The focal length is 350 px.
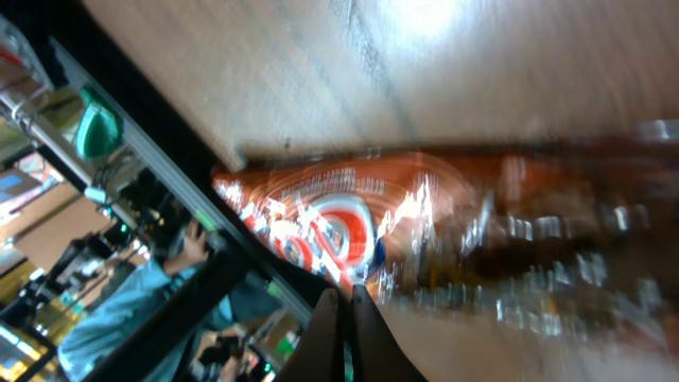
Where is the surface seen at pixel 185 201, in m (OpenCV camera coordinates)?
(-0.094, 0.007, 0.213)

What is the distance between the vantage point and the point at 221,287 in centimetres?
20.4

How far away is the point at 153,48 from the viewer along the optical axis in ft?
0.459

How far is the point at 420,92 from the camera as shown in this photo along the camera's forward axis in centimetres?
7.0

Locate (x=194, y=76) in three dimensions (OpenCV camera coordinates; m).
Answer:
(-0.055, -0.044, 0.133)

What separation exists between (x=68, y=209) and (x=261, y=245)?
3.159 m

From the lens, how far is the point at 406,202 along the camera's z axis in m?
0.081

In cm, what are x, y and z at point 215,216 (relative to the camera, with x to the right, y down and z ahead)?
(-6.9, 1.6, 19.7)

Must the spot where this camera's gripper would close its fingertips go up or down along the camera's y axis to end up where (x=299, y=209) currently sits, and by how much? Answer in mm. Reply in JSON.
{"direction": "up", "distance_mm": 29}

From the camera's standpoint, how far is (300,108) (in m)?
0.101

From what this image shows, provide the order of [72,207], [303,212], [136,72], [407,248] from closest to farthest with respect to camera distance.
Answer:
1. [407,248]
2. [303,212]
3. [136,72]
4. [72,207]

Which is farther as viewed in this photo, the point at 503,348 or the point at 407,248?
the point at 503,348

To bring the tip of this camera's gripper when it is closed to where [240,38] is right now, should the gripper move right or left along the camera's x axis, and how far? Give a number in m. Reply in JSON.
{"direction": "left", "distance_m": 0.027}

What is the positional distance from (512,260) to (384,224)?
30 mm

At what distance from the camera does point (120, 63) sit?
0.174m

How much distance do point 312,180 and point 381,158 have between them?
0.027 m

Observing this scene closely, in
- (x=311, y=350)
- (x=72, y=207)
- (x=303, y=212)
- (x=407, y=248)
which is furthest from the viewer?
(x=72, y=207)

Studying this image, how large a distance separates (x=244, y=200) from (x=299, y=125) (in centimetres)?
4.7

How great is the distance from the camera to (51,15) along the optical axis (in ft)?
0.554

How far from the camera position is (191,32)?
112 millimetres

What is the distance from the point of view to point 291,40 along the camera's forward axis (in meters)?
0.084

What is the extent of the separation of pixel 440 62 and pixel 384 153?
30mm

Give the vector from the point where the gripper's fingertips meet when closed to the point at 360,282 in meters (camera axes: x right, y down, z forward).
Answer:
(0.007, -0.008, 0.003)

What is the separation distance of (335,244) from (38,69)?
202 millimetres

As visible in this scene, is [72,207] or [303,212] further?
[72,207]

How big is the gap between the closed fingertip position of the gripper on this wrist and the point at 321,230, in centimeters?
2.4

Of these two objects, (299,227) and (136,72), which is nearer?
(299,227)
